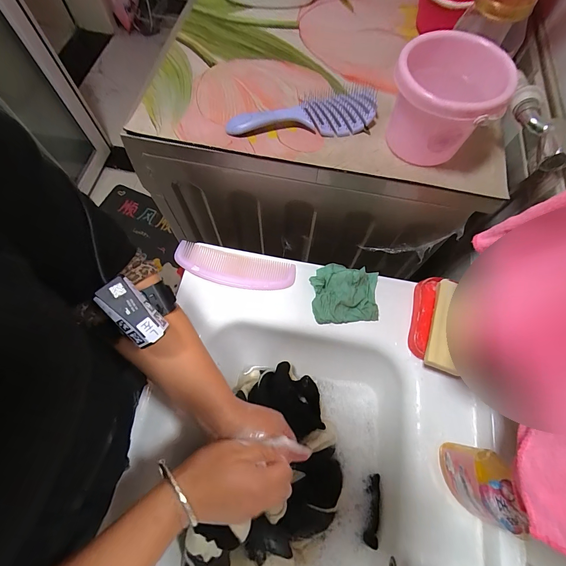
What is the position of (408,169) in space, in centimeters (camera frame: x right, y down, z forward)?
(17.1, -15.5, 42.5)

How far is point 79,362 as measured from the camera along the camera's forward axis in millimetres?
324

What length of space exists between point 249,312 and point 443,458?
1.096ft

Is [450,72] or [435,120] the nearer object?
[435,120]

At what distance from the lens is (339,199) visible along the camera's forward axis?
0.491m

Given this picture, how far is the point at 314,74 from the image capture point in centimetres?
51.4

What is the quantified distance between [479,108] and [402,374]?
353 mm

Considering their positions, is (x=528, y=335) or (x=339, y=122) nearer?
(x=528, y=335)

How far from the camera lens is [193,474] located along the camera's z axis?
0.945ft

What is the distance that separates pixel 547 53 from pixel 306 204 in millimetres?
479

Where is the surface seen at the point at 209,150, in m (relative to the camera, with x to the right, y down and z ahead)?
(-0.106, -0.192, 0.452)

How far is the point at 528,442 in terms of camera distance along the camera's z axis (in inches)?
10.08

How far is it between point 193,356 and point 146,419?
0.161m

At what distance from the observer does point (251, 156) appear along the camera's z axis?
442 millimetres

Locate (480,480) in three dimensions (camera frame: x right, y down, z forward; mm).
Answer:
(207, 207, 326)

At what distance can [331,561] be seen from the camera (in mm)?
462

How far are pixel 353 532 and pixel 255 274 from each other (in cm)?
41.7

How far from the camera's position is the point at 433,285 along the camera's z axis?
1.621ft

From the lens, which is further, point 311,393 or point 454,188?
point 311,393

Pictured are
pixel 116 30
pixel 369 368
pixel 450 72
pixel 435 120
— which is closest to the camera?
pixel 435 120

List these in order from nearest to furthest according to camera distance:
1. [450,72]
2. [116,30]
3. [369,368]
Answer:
[450,72] → [369,368] → [116,30]

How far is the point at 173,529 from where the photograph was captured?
265 mm

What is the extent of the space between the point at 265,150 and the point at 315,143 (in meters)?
0.077
